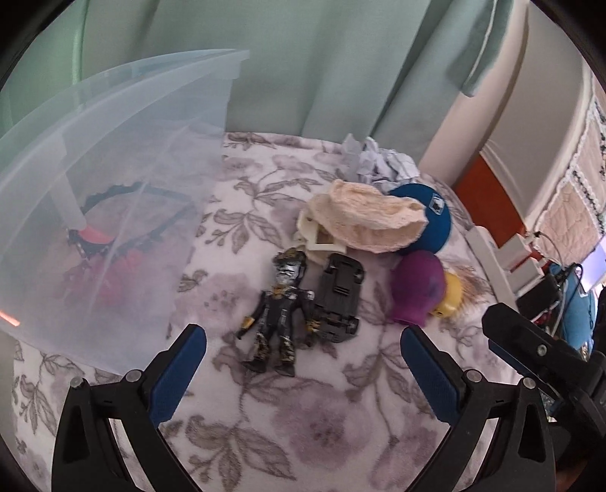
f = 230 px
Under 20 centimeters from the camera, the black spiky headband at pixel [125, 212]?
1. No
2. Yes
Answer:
2
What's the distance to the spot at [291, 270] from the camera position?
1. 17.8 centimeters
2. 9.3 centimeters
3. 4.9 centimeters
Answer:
1
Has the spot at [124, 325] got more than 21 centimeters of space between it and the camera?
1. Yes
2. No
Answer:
2
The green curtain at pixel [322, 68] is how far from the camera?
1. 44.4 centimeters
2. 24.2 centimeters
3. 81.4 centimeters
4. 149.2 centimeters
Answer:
2
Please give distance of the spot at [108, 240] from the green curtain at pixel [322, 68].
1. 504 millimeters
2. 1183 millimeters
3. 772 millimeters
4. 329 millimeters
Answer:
4
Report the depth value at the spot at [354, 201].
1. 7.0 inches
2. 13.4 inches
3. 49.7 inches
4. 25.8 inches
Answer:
1
